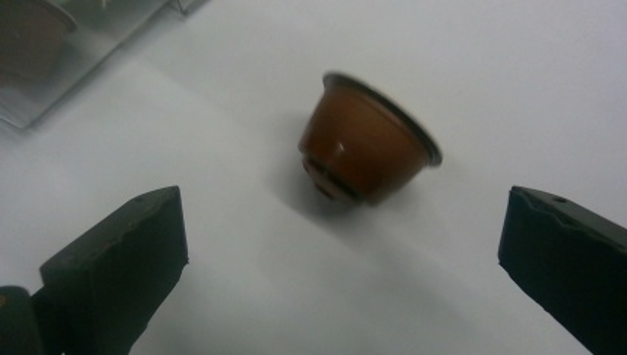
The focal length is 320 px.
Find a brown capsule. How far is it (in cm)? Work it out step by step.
Position in the image: (367, 147)
Edge pixels: (312, 115), (406, 181)
Span in the image = sqrt((406 - 312)^2 + (181 - 115)^2) = 115 px
Real span: about 3.9 cm
Depth = focal length * real span / span in the image = 320 * 3.9 / 115 = 10.9 cm
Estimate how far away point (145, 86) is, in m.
0.148
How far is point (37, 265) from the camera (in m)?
0.118
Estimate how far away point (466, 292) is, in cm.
12.7
